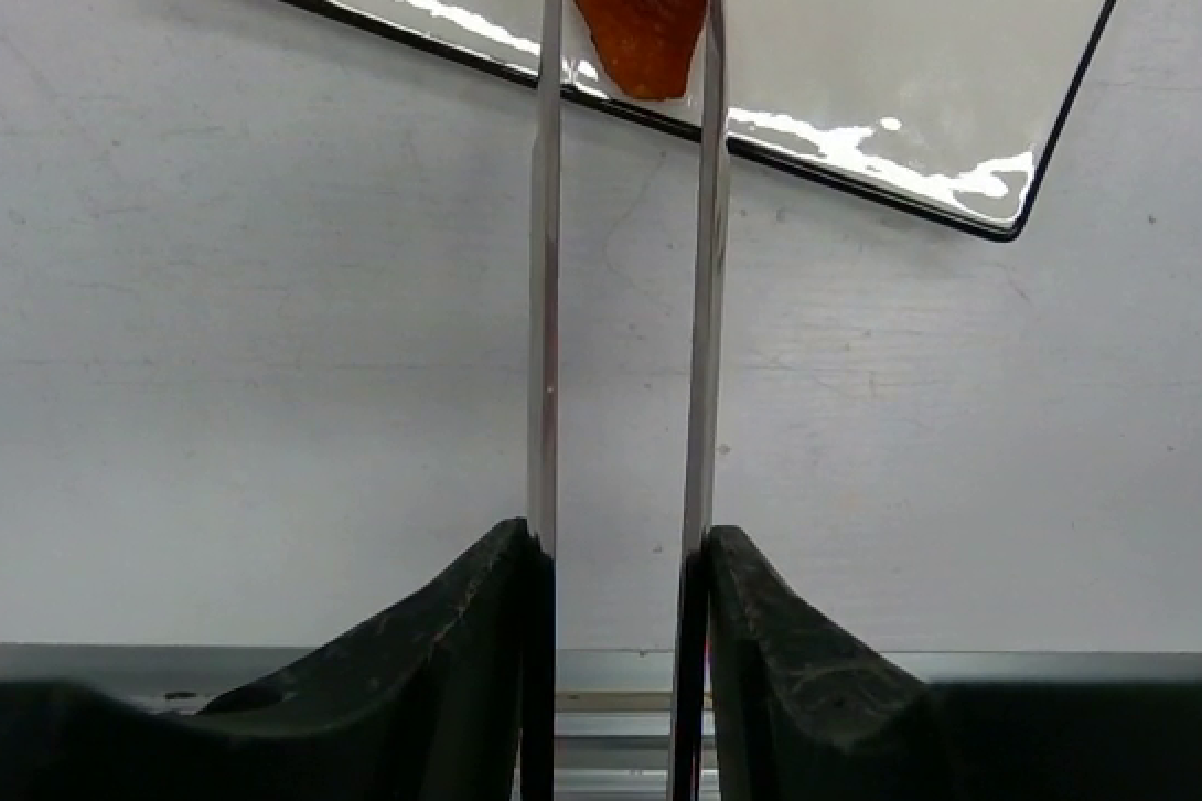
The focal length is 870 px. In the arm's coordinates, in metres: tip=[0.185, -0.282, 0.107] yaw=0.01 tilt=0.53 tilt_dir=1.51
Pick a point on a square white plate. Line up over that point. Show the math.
Square white plate: at (911, 45)
Spot straight below the gripper: (621, 382)
Gap right in the image ≈ 0.068 m
Gap up in the image ≈ 0.084 m
Image right, in the arm's axes = (cos(yaw), sin(yaw)) = (cos(0.01), sin(0.01)) = (1.000, 0.010)
Image up, in the arm's axes = (-sin(yaw), cos(yaw)) = (-0.010, 1.000)
Move = gap right * image right + gap up * image up = 0.068 * (1.000, 0.010) + 0.084 * (-0.010, 1.000) = (0.067, 0.085) m
New position = tip + move = (0.185, -0.282) + (0.067, 0.085) = (0.252, -0.197) m
Length of the move = sqrt(0.067^2 + 0.085^2) = 0.108 m
Already lined up (within 0.02 m)? 0.108 >= 0.02, so no
